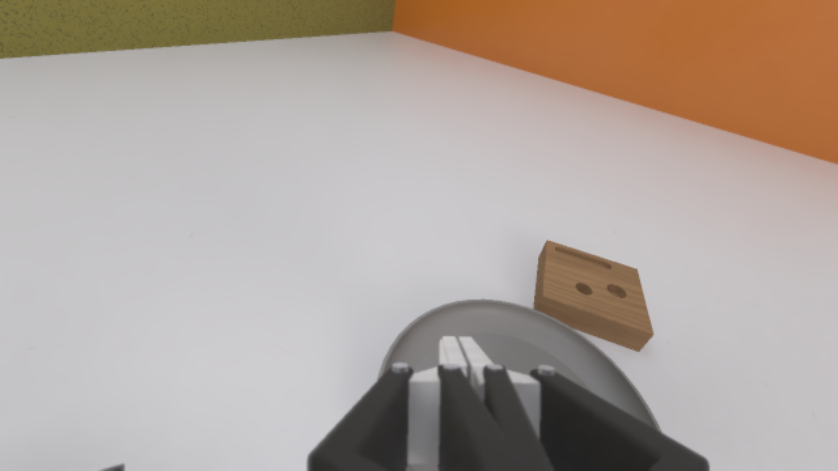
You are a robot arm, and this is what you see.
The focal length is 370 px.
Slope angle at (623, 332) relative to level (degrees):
89
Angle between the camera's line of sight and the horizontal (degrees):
36
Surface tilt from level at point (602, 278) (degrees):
1
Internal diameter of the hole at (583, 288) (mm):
11
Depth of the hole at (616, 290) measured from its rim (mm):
6
